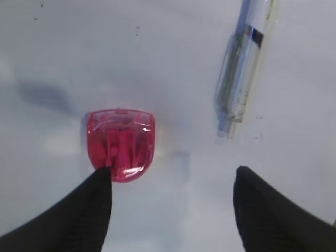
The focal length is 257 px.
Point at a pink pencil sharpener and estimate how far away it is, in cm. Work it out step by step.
Location: (120, 144)
Opposite edges: (120, 109), (120, 182)
Apparent size = 182 - 109 = 73 px
True size ~ 4.0 cm
Depth = focal length * true size / apparent size = 257 * 4.0 / 73 = 14.1 cm
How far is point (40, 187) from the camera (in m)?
0.16
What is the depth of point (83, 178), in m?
0.16
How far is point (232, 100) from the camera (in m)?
0.14
